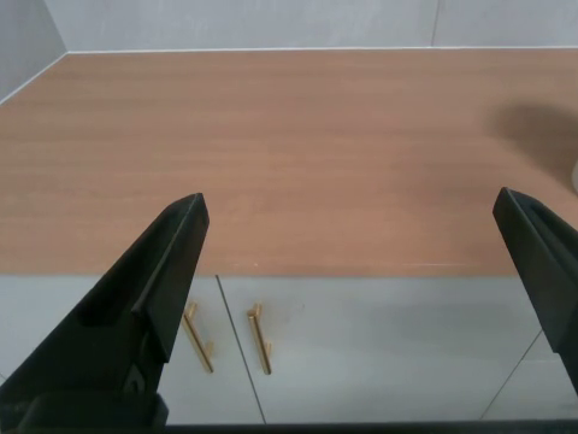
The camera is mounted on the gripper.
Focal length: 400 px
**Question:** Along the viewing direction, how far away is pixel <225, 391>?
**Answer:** 69 cm

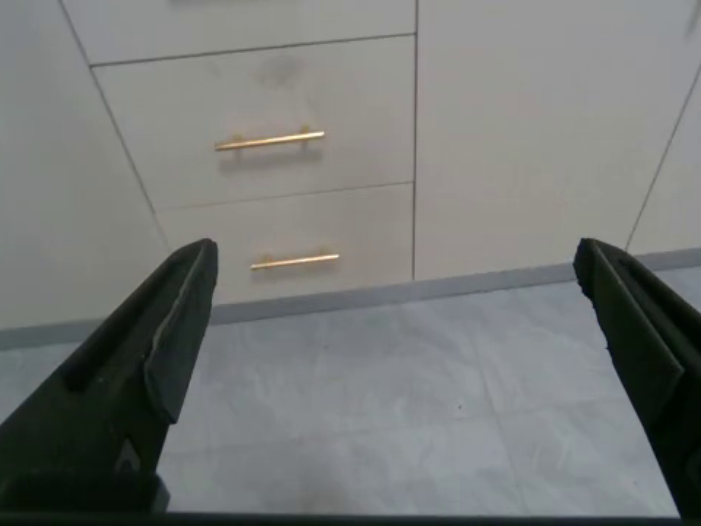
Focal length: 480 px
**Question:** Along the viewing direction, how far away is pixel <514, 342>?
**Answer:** 92 cm

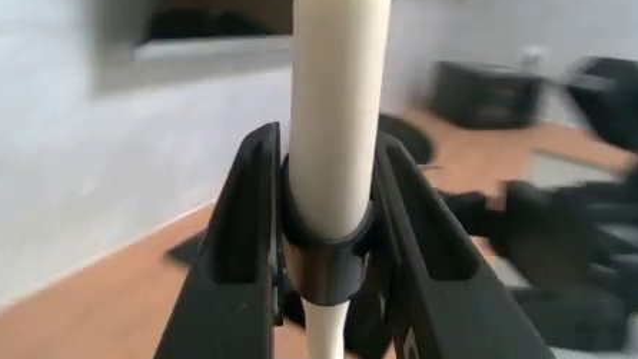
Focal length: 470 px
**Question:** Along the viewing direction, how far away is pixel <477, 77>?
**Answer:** 189 cm

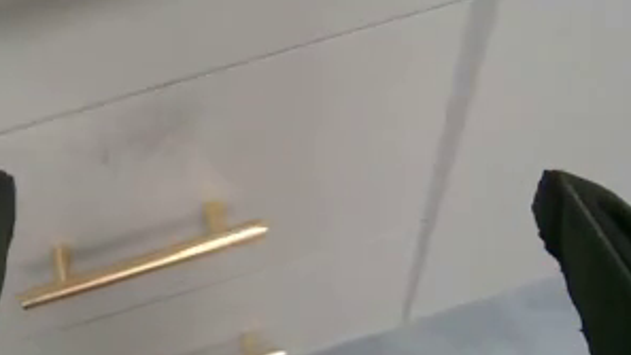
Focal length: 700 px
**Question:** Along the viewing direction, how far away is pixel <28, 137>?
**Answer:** 30 cm

